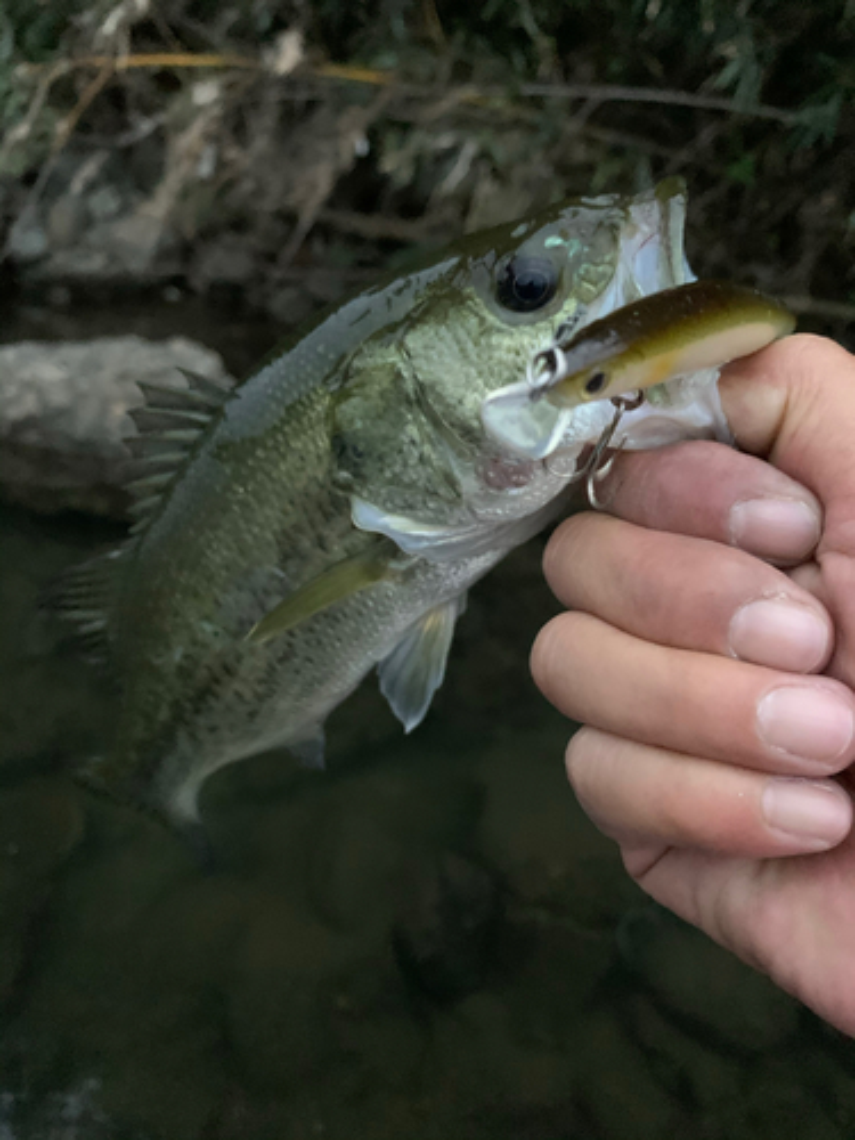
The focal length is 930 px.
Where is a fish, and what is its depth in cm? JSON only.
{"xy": [345, 500], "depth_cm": 15.8}
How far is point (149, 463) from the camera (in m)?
0.181
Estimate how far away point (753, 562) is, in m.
0.120
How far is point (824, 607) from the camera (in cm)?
11.9
